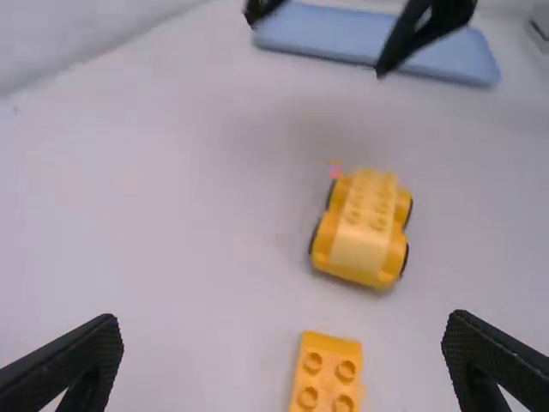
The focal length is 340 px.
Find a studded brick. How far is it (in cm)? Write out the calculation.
Pixel: (325, 376)
Edges: (294, 370), (361, 381)
Span in the image = sqrt((361 - 294)^2 + (381 - 370)^2) = 68 px
True span: about 3.3 cm
Distance = focal length * true span / span in the image = 340 * 3.3 / 68 = 16.5 cm
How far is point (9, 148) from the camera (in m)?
0.31
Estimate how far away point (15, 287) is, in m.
0.21
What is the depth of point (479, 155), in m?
0.35
